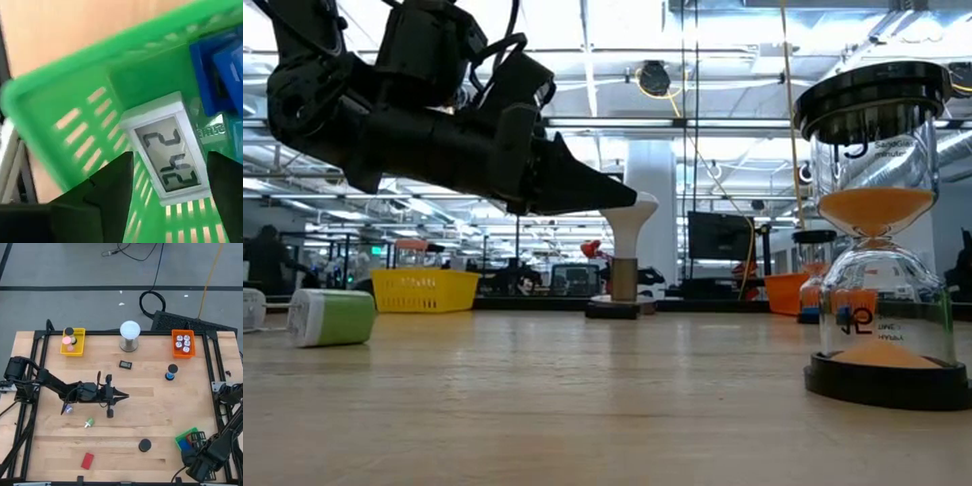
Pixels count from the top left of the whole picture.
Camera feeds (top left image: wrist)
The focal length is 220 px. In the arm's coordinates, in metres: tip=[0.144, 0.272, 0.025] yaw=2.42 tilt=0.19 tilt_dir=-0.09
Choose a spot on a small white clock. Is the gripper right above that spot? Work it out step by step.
Small white clock: pixel (164, 152)
Going straight down, the gripper lands at: (170, 155)
Gap right in the picture ≈ -0.003 m
Gap up in the picture ≈ 0.002 m
Picture right, in the arm's axes = (cos(yaw), sin(yaw)) = (cos(2.42), sin(2.42)) = (-0.751, 0.661)
Picture up, in the arm's axes = (-sin(yaw), cos(yaw)) = (-0.661, -0.751)
Move = gap right × picture right + gap up × picture up = -0.003 × (-0.751, 0.661) + 0.002 × (-0.661, -0.751) = (0.001, -0.003) m
Target = tip + move = (0.144, 0.272) + (0.001, -0.003) = (0.145, 0.269) m
Length of the move = √(0.001² + (-0.003)²) = 0.003 m
Lined up (within 0.02 m)? 0.003 < 0.02, so yes
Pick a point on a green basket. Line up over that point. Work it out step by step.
Green basket: pixel (67, 115)
Going straight down, the gripper lands at: (170, 155)
Gap right in the picture ≈ -0.037 m
Gap up in the picture ≈ 0.033 m
Picture right, in the arm's axes = (cos(yaw), sin(yaw)) = (cos(2.42), sin(2.42)) = (-0.751, 0.661)
Picture up, in the arm's axes = (-sin(yaw), cos(yaw)) = (-0.661, -0.751)
Move = gap right × picture right + gap up × picture up = -0.037 × (-0.751, 0.661) + 0.033 × (-0.661, -0.751) = (0.006, -0.049) m
Target = tip + move = (0.144, 0.272) + (0.006, -0.049) = (0.150, 0.223) m
Length of the move = √(0.006² + (-0.049)²) = 0.049 m
Lined up before the move (within 0.02 m)? 0.049 ≥ 0.02, so no
